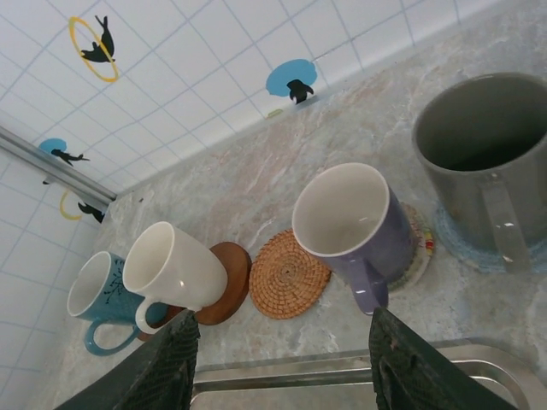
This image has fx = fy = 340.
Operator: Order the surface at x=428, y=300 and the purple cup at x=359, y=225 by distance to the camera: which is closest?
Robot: The surface at x=428, y=300 is nearer.
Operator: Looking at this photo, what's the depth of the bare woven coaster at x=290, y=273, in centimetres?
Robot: 37.6 centimetres, roughly.
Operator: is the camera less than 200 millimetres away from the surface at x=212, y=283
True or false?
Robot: False
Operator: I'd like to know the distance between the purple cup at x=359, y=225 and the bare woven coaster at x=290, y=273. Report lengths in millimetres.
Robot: About 94 millimetres.
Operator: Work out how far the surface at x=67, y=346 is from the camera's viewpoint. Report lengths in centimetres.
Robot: The surface at x=67, y=346 sits about 58.5 centimetres away.
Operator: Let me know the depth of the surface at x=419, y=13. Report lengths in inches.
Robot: Roughly 17.8 inches from the viewpoint.
